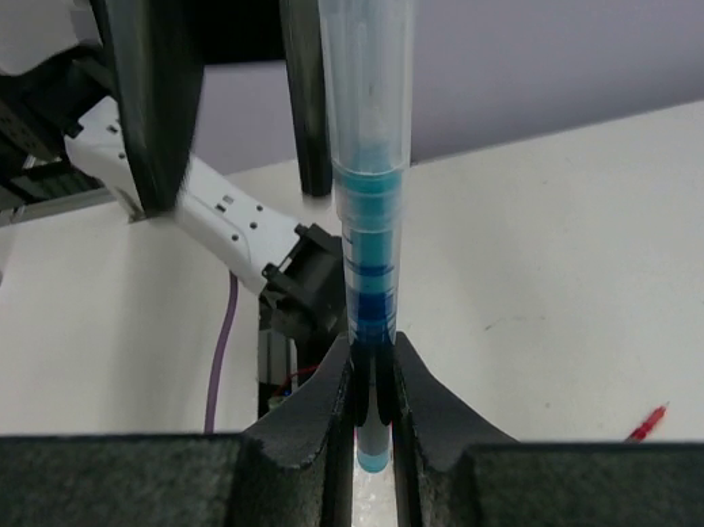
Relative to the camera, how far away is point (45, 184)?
100.0cm

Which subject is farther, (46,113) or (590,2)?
(590,2)

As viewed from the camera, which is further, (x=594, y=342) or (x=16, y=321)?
(x=16, y=321)

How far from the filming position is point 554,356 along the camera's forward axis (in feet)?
1.640

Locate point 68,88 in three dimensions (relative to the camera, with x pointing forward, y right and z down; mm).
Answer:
(414, -215, -133)

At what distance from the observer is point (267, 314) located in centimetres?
60.1

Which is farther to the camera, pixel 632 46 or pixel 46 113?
pixel 632 46

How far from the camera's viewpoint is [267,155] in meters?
0.735

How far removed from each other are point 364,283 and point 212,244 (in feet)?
1.216

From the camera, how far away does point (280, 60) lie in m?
0.144

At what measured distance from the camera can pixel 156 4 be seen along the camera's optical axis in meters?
0.086

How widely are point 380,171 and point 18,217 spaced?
2.932ft

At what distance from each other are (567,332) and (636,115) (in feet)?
1.129

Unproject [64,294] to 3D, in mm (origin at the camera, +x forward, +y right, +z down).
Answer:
(691, -364, 40)

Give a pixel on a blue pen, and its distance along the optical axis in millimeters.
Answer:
(366,206), 83 millimeters

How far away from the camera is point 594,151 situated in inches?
25.58

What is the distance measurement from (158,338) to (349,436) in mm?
552

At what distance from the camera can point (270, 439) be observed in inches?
3.13
